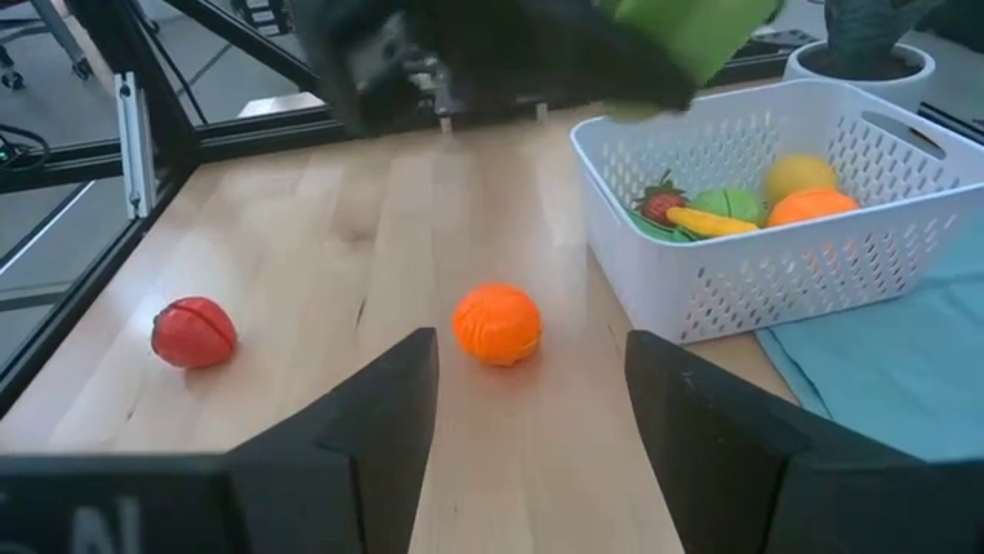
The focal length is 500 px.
Operator: Quick check: width of the orange located at (497,325)?
(A) 2.9 centimetres (B) 1.7 centimetres (C) 5.1 centimetres (D) 1.0 centimetres
Robot: C
Operator: nearer the camera? the yellow lemon located at (797,174) or the orange located at (497,325)
(A) the orange (B) the yellow lemon
Robot: A
